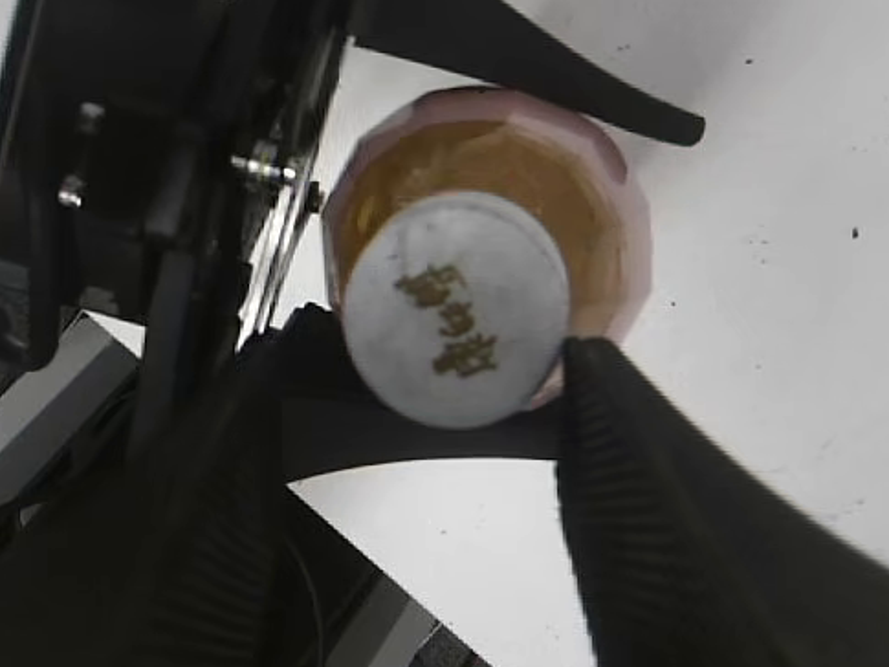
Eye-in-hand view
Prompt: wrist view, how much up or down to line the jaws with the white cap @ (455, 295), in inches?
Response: Up by 0.8 inches.

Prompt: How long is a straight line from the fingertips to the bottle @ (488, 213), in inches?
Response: 1.2 inches.

